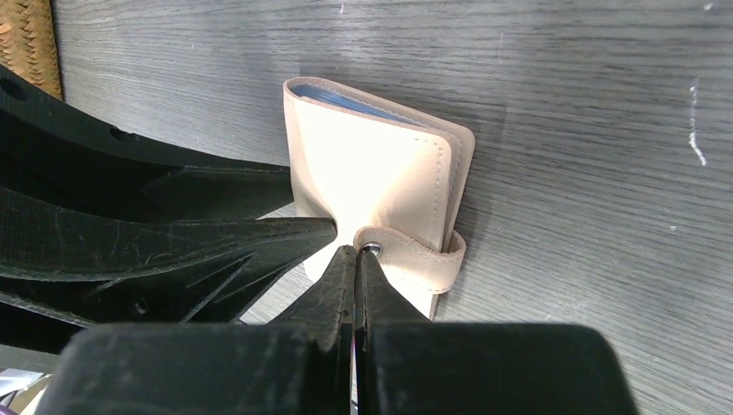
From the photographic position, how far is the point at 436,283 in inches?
5.87

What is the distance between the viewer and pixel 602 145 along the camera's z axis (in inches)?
4.14

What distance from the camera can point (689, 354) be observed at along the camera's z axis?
0.117 metres

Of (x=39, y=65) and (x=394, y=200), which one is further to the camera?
(x=39, y=65)

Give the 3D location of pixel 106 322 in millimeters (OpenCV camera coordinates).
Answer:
(-80, 35, 119)

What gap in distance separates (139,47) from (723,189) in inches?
11.17

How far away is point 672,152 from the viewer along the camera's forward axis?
0.315 ft

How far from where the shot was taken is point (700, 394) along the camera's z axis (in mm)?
121

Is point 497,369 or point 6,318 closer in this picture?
point 497,369

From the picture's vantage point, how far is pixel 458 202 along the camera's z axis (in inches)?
5.49

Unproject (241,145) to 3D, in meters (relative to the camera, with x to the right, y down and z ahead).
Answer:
(-0.070, -0.035, 0.220)

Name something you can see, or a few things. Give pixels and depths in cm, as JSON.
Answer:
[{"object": "light-blue card", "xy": [359, 103], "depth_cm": 14.2}]

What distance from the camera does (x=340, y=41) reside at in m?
0.143

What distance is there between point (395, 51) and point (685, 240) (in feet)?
0.327

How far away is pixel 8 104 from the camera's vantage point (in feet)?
0.365

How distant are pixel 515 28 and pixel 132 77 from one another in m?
0.259

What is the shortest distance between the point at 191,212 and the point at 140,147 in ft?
0.113

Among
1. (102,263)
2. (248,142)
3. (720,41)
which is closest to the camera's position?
(720,41)
